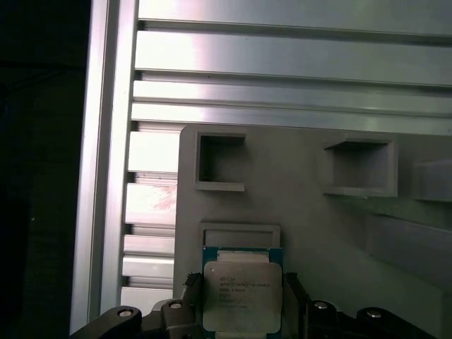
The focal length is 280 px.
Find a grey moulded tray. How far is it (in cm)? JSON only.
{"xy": [360, 162], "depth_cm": 20.3}
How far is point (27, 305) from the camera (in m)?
1.036
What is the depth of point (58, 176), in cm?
104.9
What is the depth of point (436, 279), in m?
0.140
